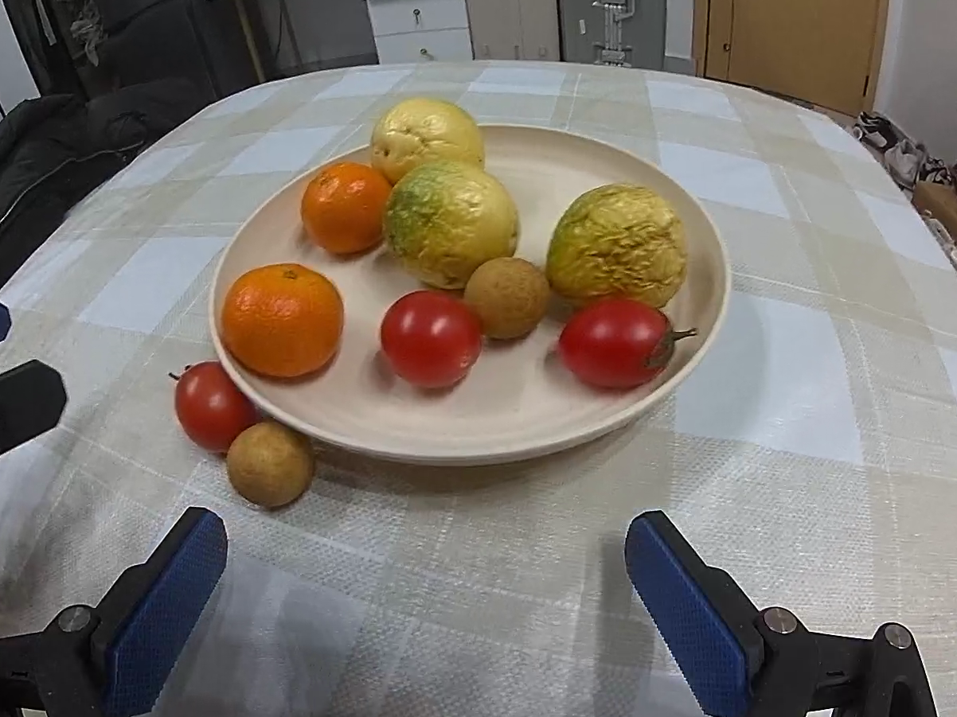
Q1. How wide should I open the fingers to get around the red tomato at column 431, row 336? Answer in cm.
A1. Something like 3.0 centimetres.

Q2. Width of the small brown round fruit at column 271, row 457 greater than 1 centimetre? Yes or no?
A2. yes

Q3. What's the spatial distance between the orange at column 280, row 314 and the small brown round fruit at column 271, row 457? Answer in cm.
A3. approx 4.5 centimetres

